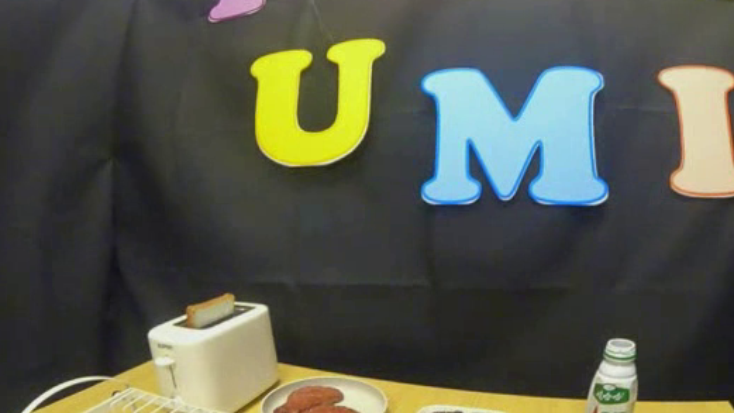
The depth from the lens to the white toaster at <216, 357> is 24.8 inches.
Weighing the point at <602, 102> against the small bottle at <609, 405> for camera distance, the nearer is the small bottle at <609, 405>.
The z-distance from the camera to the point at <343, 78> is 35.0 inches.
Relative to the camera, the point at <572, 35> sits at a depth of 29.3 inches.
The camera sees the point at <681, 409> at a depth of 21.0 inches.
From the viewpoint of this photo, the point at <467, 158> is 32.0 inches away.
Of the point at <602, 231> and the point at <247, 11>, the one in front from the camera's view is the point at <602, 231>.
